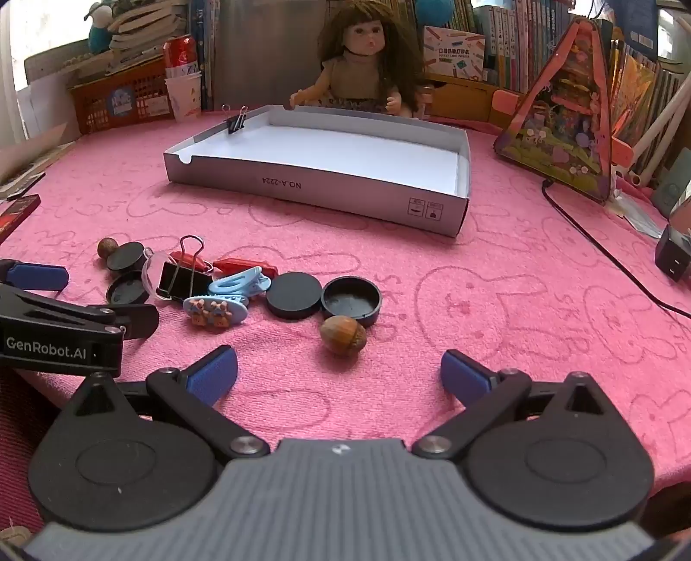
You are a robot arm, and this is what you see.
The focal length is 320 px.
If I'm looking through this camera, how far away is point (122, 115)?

579 millimeters

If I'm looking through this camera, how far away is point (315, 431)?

132 millimeters

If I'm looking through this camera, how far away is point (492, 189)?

323 millimeters

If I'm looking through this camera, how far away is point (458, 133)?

386 millimeters

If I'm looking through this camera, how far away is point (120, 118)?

584 millimeters

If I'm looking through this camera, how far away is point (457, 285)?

204 millimeters

